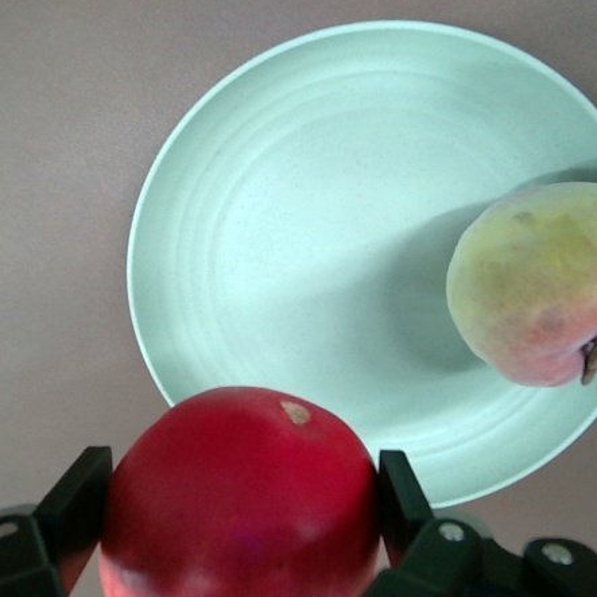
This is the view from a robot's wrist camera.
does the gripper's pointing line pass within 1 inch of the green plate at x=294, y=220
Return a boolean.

False

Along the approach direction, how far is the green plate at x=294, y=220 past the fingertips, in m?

0.089 metres

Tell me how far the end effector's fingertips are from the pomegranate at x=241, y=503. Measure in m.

0.044 metres

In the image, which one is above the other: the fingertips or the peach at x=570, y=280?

The peach at x=570, y=280

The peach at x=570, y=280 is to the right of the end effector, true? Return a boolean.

True

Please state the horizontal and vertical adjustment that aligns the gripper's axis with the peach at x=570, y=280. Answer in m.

0.106 metres to the right / 0.057 metres up

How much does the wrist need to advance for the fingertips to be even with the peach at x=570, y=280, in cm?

1.3 centimetres

